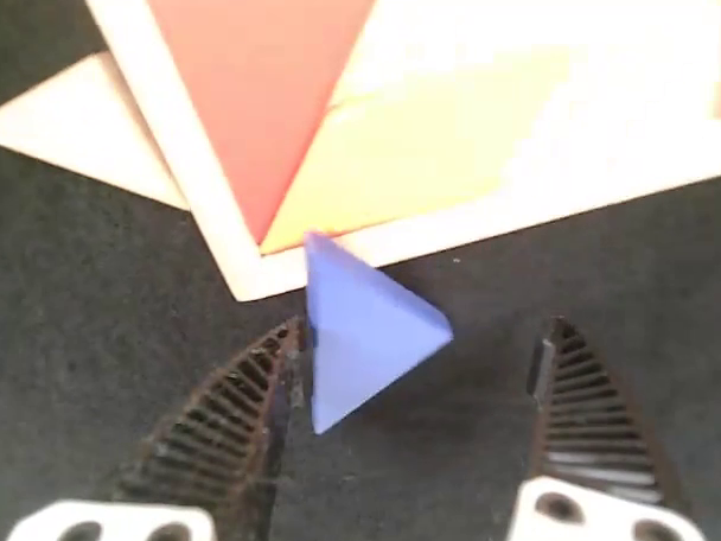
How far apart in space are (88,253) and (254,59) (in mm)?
65

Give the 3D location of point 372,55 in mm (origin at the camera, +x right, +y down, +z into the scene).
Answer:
(2, -43, 106)

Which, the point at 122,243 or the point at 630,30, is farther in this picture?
the point at 122,243

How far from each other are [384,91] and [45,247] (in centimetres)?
9.0

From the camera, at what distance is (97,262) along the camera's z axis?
0.434 feet

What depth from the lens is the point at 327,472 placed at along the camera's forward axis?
6.47 inches

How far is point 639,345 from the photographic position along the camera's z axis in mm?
140

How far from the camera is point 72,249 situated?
0.131 meters

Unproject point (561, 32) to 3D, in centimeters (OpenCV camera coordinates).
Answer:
(3.8, -4.5, 10.3)

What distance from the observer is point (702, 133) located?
0.110m

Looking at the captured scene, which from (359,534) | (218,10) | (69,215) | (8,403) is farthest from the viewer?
(359,534)

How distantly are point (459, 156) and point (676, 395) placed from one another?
0.093 meters

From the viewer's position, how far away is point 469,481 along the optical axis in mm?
163

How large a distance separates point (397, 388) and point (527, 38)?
0.091 meters

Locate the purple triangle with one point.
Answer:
[363, 324]

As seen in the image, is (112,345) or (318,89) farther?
(112,345)

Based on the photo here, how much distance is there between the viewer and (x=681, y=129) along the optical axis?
0.110 metres

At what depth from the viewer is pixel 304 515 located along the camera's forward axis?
0.570 ft
